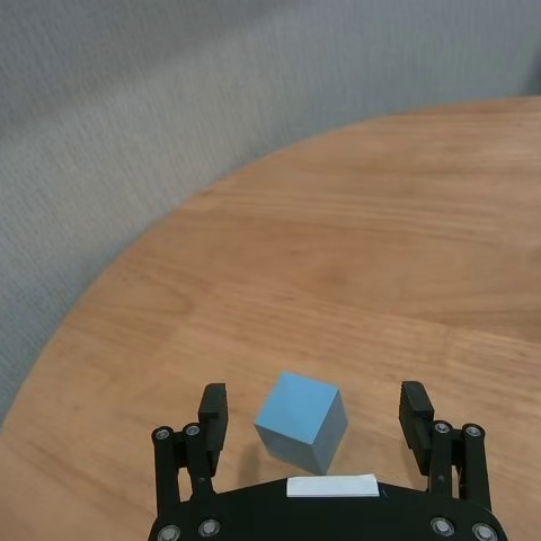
Quick one: is the blue block seen at <302, 423> under 7.1 cm wide? (Y/N) Y
dist the blue block seen at <302, 423> to the small white label seen at <325, 485>, in cm? 7.7 cm
What's the camera's distance to the small white label seen at <325, 485>, in cm? 11.4 cm
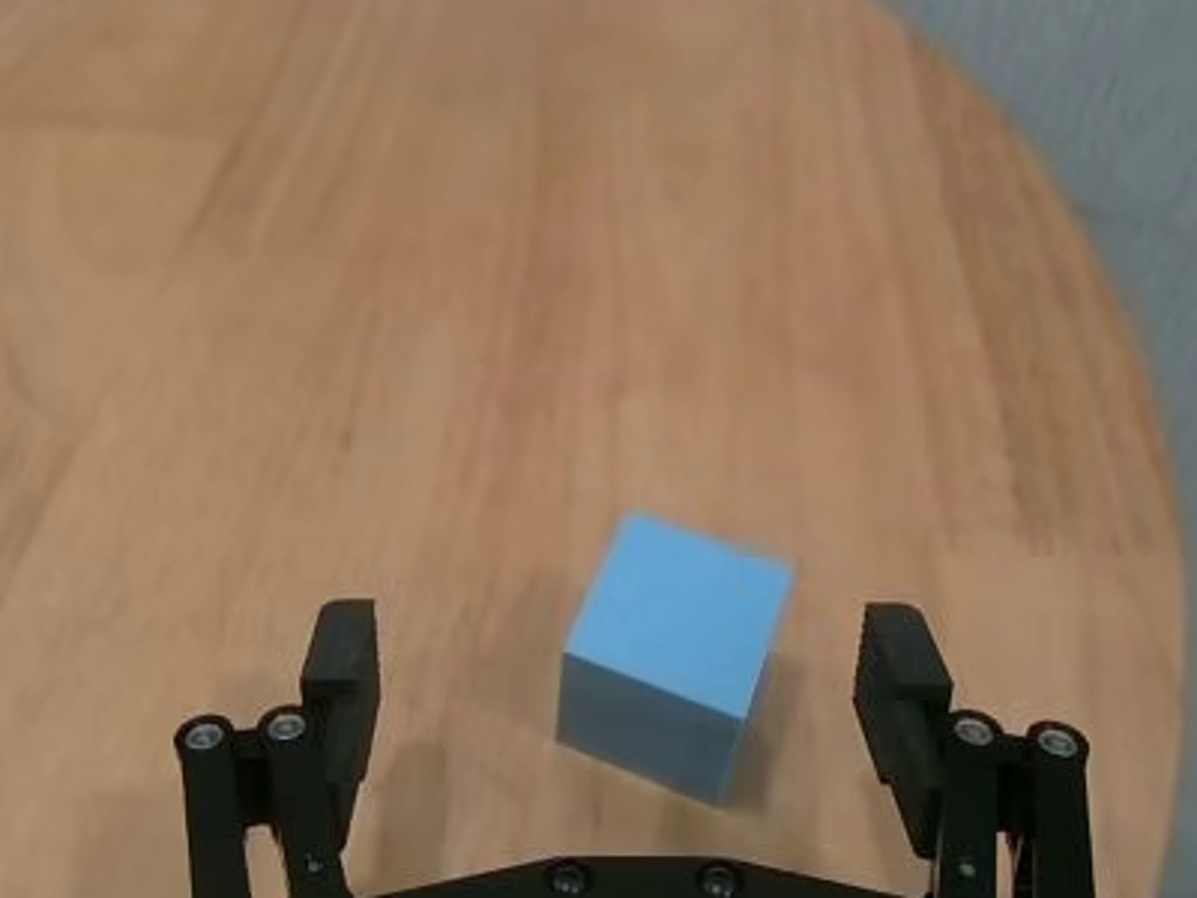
Quick one: is the blue cube seen at <665, 660> under 1 cm wide? (Y/N) N
What's the camera's distance to the blue cube seen at <665, 660>, in cm? 18.1 cm
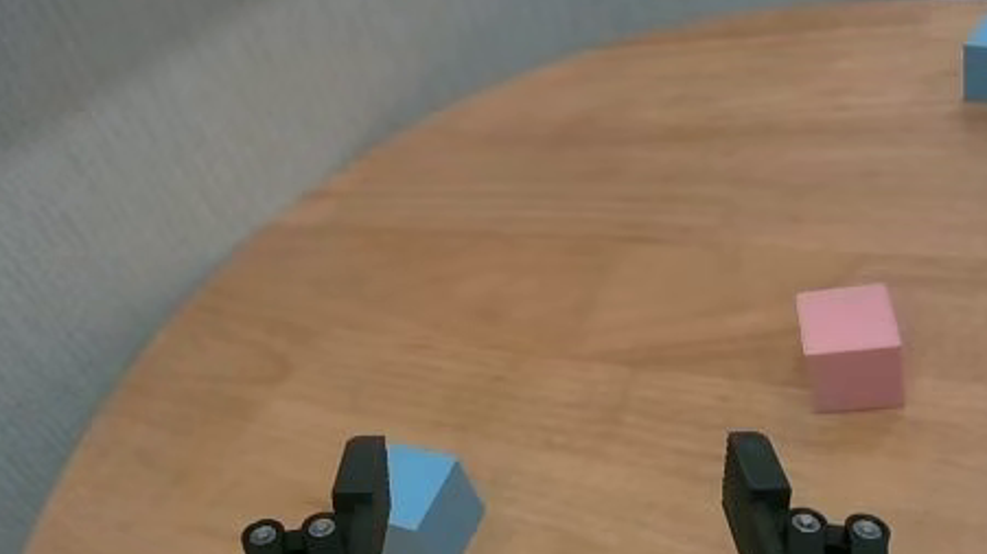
What's the camera's distance to the pink cube seen at <850, 331>, in cm? 28.2 cm
